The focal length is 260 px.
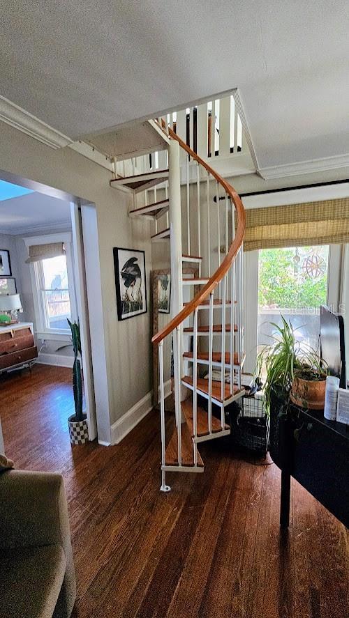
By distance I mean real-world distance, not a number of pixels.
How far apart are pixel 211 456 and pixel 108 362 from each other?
119cm

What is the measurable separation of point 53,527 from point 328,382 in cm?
133

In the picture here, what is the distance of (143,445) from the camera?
7.91 feet

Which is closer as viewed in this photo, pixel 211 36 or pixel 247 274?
pixel 211 36

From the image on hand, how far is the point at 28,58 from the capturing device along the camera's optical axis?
3.51 ft

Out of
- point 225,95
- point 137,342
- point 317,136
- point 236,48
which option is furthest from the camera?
point 137,342

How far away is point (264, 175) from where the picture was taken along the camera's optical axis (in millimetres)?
2434

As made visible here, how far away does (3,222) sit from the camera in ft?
13.2

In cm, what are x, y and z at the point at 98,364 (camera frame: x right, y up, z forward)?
(-68, -50, 236)

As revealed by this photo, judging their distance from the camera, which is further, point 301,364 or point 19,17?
point 301,364

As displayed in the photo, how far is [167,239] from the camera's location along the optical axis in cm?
262

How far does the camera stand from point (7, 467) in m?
1.20

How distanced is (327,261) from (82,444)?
2819 millimetres

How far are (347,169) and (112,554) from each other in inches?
126

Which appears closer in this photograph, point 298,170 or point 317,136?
point 317,136

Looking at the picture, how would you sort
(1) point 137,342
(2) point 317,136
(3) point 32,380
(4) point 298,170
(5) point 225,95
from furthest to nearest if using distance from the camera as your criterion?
1. (3) point 32,380
2. (1) point 137,342
3. (4) point 298,170
4. (2) point 317,136
5. (5) point 225,95

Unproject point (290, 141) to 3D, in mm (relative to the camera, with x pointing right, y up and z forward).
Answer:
(841, 1220, 1923)

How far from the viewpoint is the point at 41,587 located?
36.0 inches

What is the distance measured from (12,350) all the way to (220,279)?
12.2 ft

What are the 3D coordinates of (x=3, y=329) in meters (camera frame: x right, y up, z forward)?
(-2.55, -0.31, 3.94)

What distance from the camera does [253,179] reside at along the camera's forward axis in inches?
100

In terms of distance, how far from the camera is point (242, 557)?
55.4 inches

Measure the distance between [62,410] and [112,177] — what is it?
103 inches
